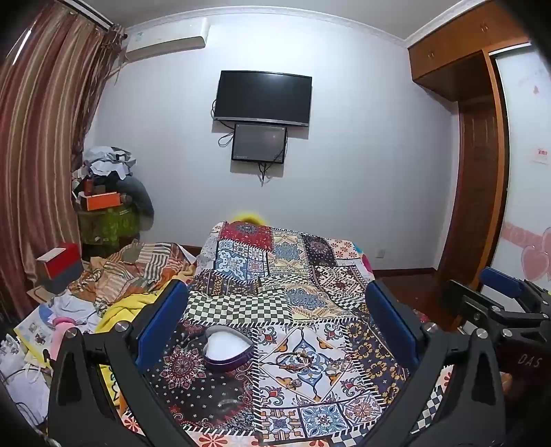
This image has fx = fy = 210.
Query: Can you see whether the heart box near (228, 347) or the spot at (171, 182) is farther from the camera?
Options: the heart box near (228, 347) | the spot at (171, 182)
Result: the spot at (171, 182)
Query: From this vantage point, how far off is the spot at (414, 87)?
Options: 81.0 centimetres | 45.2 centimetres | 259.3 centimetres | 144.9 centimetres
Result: 144.9 centimetres
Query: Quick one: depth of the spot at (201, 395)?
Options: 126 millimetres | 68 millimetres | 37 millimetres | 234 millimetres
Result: 234 millimetres
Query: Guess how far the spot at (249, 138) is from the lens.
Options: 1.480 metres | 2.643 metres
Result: 1.480 metres
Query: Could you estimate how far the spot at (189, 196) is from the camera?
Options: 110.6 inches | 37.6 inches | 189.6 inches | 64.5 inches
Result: 64.5 inches
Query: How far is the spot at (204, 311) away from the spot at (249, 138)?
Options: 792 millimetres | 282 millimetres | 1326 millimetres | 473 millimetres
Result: 1326 millimetres
